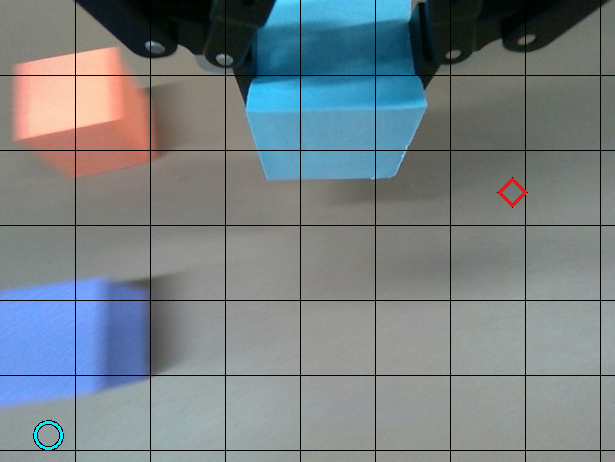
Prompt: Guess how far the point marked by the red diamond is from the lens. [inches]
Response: Depth: 11.2 inches.

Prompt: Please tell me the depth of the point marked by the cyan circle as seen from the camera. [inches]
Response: Looks like 9.4 inches.

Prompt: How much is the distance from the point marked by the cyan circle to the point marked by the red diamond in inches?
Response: About 14.4 inches apart.

